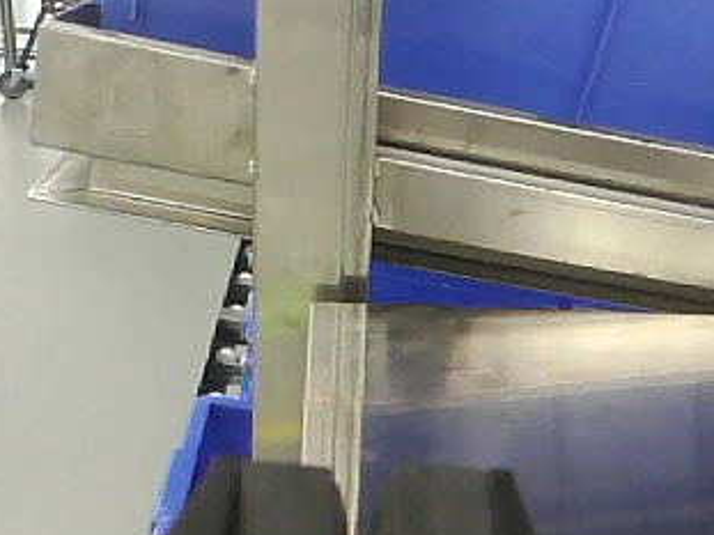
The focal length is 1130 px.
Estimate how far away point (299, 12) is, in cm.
54.5
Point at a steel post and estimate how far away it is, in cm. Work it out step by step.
Location: (313, 113)
Endpoints: (256, 125), (376, 126)
Span in pixels = sqrt((376 - 256)^2 + (126 - 125)^2) = 120 px
Real span ≈ 5.9 cm
Distance from the camera = focal length * real span / span in pixels = 1130 * 5.9 / 120 = 55.6 cm
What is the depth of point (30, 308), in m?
2.28
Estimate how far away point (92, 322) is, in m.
2.22
